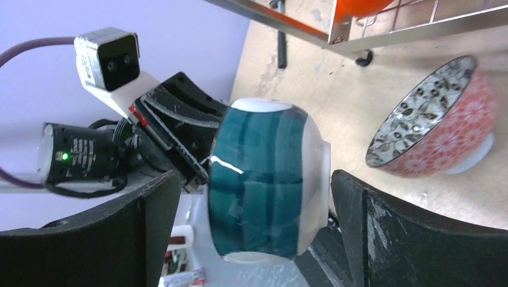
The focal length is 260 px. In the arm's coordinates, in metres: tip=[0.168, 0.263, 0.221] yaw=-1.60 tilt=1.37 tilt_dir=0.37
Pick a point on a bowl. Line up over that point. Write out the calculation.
Bowl: at (269, 168)
Where the gripper would land: (256, 174)
Offset right in the image ≈ 0.018 m
Offset up in the image ≈ 0.001 m
Image right, in the arm's axes = (cos(yaw), sin(yaw)) = (cos(-1.60), sin(-1.60)) = (-0.029, -1.000)
Image up, in the arm's axes = (-sin(yaw), cos(yaw)) = (1.000, -0.029)
Move = offset right × image right + offset up × image up = 0.018 × (-0.029, -1.000) + 0.001 × (1.000, -0.029) = (0.000, -0.018) m
Goal = tip + move = (0.168, 0.263) + (0.000, -0.018) = (0.168, 0.245) m
Distance to move = √(0.000² + (-0.018)²) = 0.018 m
Lined up already (within 0.02 m)? 0.018 < 0.02, so yes
